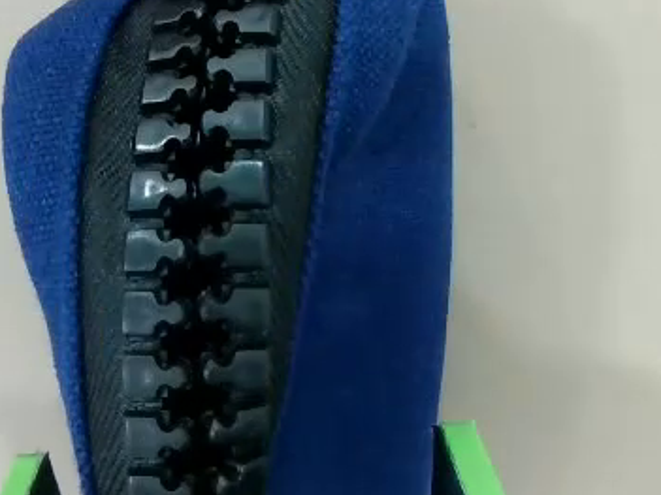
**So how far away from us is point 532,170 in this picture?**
In this image, the depth of point 532,170 is roughly 0.188 meters.

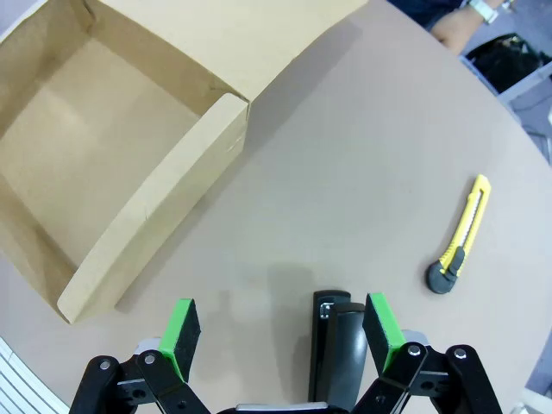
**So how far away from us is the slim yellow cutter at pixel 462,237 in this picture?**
In this image, the depth of the slim yellow cutter at pixel 462,237 is roughly 0.288 meters.

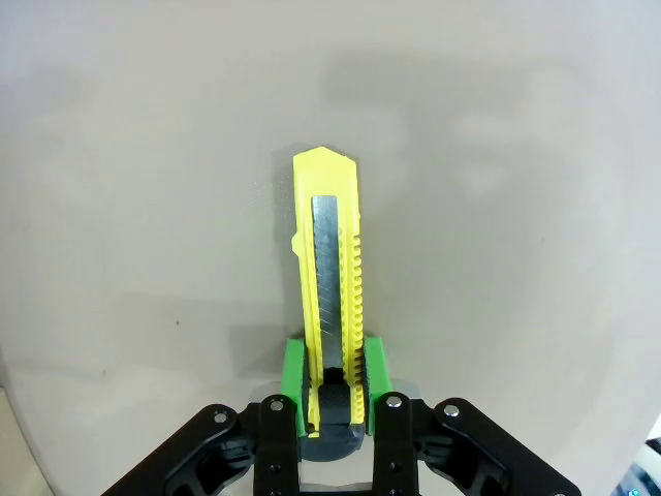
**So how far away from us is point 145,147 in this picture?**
In this image, the depth of point 145,147 is roughly 0.132 meters.

